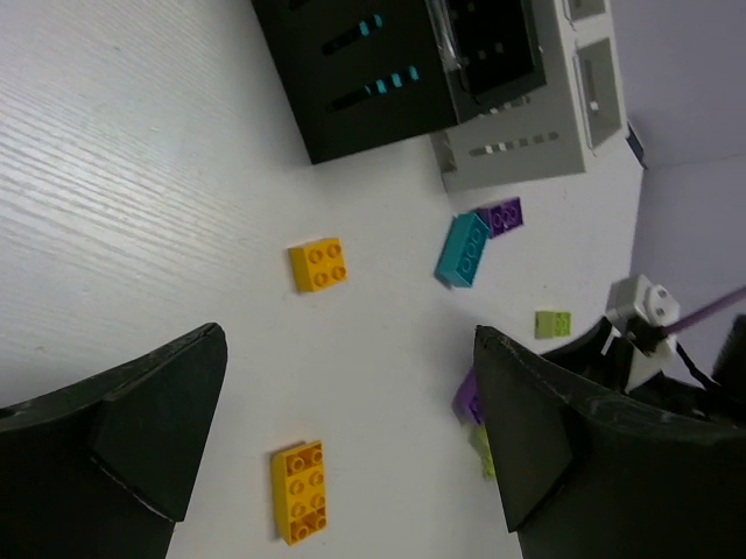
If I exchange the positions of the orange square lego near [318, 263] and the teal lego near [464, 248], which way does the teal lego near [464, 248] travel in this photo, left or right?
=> Left.
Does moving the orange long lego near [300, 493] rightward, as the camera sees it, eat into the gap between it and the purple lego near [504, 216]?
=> Yes.
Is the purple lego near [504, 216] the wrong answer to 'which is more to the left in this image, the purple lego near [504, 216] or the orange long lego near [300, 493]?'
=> Yes.
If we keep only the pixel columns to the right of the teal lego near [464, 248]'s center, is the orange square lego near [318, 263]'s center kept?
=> No.
